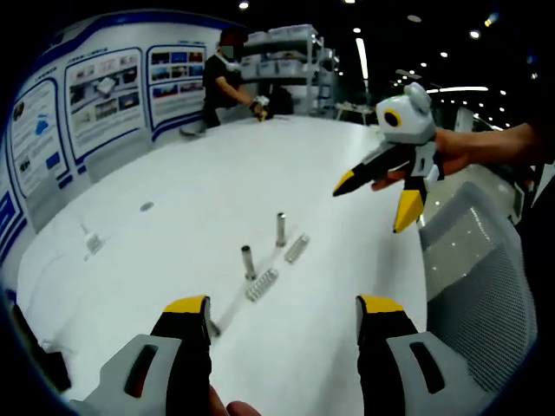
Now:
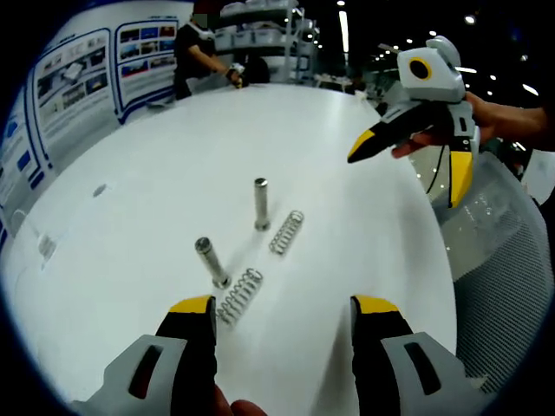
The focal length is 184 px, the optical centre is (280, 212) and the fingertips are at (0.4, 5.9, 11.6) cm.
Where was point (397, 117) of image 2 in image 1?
[374, 158]
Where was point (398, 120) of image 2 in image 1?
[375, 161]
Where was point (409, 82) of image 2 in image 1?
[385, 129]
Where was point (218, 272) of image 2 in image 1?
[251, 269]
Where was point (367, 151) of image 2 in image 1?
[348, 187]
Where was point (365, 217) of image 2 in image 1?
[355, 239]
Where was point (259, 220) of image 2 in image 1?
[279, 240]
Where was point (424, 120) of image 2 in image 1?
[398, 159]
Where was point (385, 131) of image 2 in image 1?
[364, 170]
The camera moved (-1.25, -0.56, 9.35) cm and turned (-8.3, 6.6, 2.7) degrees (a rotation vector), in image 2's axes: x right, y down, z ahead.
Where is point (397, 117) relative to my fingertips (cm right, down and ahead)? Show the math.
Same point in image 1: (374, 158)
Lens distortion: too large to triangulate
Depth ≈ 16.1 cm
Right of the camera ≈ 13.6 cm
Down from the camera ≈ -11.0 cm
Offset = (right, down, depth) - fingertips = (13.6, -11.0, 16.1) - (0.4, 5.9, 11.6) = (13.2, -16.9, 4.5) cm
Between the fingers? no
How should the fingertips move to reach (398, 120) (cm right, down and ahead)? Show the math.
Same point in image 1: (375, 161)
Lens distortion: too large to triangulate
Depth ≈ 16.0 cm
Right of the camera ≈ 13.5 cm
Down from the camera ≈ -10.5 cm
Offset = (right, down, depth) - fingertips = (13.5, -10.5, 16.0) - (0.4, 5.9, 11.6) = (13.1, -16.4, 4.4) cm
Between the fingers? no
